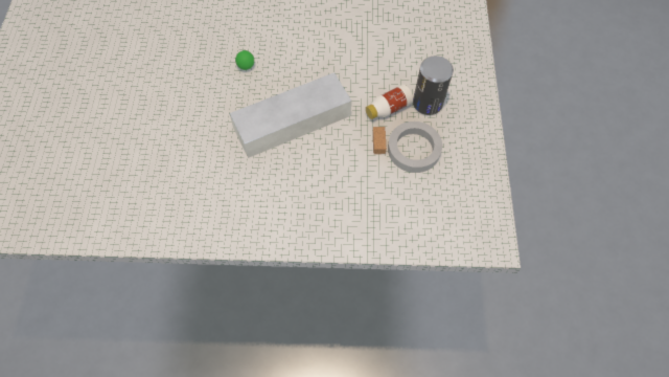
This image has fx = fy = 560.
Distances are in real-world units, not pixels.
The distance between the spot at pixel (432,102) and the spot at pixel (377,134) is 0.130 meters.
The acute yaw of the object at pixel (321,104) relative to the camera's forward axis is 63 deg.
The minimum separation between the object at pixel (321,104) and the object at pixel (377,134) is 0.061 meters.
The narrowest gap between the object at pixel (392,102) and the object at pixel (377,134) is 0.021 meters.
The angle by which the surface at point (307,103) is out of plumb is 90 deg.
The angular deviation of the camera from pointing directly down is 27 deg.
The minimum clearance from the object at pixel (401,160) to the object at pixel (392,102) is 0.035 meters.
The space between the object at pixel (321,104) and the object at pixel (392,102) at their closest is 0.030 meters.
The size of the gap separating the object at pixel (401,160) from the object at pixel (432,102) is 0.034 meters.
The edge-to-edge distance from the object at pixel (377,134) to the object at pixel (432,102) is 0.089 meters.
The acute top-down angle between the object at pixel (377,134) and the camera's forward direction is 2 deg.
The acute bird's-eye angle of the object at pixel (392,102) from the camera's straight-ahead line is 58 deg.
